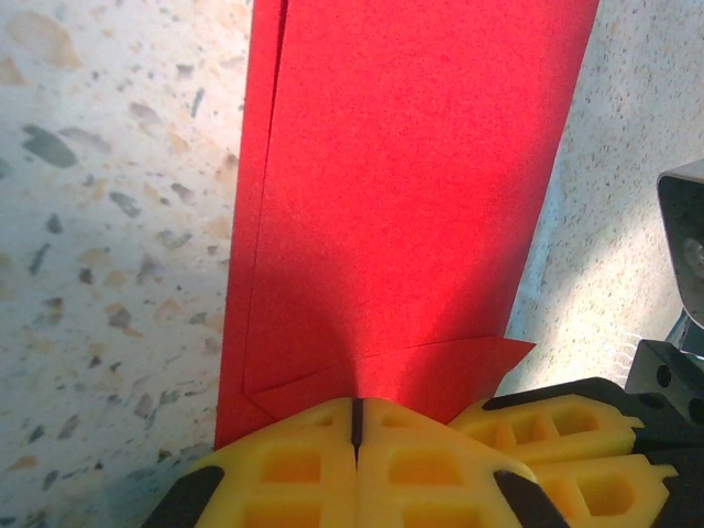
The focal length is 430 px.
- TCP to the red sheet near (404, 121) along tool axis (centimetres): 1.7
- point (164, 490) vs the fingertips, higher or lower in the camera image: lower
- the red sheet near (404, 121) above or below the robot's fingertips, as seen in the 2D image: above
